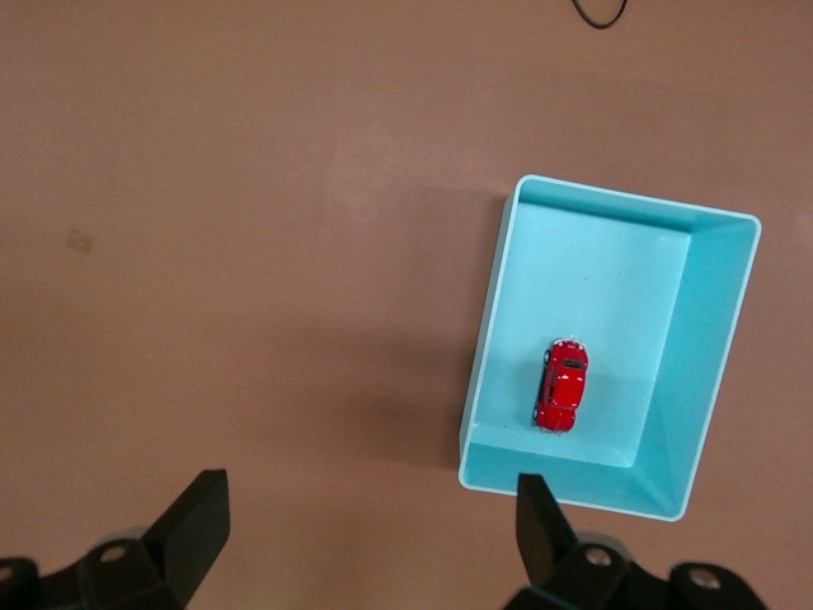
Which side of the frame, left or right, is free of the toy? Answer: left
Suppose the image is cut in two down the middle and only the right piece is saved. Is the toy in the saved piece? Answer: yes
